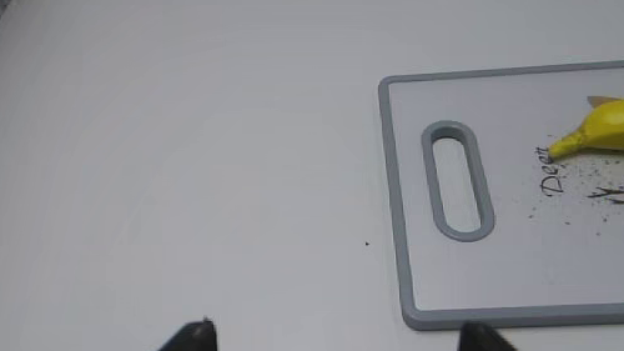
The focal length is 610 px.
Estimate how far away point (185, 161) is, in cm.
46.9
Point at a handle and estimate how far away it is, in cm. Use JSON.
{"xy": [442, 130], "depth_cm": 46.6}
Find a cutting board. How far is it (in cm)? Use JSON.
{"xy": [550, 250], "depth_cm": 39.1}
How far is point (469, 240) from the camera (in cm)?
39.9
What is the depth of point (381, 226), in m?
0.419
